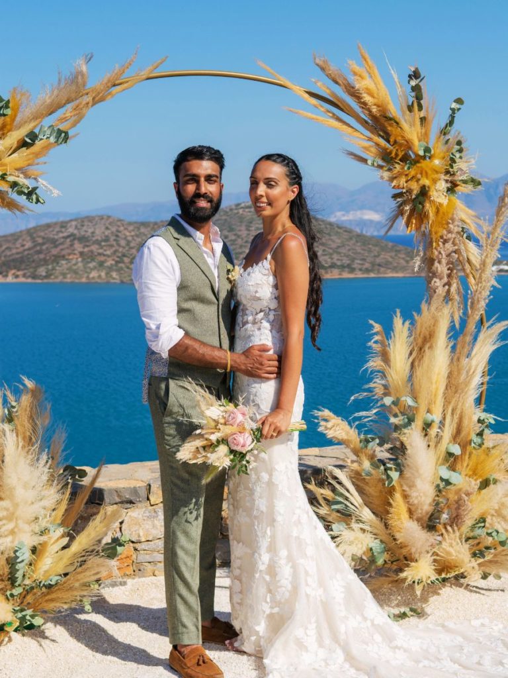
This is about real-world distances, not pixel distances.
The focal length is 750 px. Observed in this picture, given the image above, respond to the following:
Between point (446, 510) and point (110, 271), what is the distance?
53.6 m

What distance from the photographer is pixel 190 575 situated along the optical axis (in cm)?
305

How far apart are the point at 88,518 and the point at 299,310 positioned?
175 cm

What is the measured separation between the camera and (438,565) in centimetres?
360

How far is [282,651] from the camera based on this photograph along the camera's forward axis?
9.80 ft

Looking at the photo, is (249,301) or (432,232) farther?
(432,232)

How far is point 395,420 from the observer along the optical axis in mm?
3629

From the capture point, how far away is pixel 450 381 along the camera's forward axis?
3754mm

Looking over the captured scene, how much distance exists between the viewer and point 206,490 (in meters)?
3.16

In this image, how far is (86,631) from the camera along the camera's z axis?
3441 mm

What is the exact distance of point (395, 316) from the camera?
375 centimetres

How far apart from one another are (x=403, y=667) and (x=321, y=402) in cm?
1647

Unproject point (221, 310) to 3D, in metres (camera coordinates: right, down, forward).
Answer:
(-0.13, -0.12, 3.09)

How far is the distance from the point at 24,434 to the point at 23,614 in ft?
2.50

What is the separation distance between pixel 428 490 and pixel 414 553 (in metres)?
0.30

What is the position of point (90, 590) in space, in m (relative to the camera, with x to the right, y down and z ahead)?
(-0.73, 1.13, 3.37)

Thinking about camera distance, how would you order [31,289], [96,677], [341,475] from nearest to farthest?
[96,677] → [341,475] → [31,289]

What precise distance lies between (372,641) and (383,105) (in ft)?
8.16

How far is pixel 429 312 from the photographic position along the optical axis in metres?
3.75

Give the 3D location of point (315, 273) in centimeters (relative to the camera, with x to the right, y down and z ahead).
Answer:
(26, -28, 319)

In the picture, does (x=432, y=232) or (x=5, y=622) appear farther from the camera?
(x=432, y=232)

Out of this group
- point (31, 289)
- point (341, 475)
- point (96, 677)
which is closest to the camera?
point (96, 677)

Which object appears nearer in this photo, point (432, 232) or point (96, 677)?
point (96, 677)
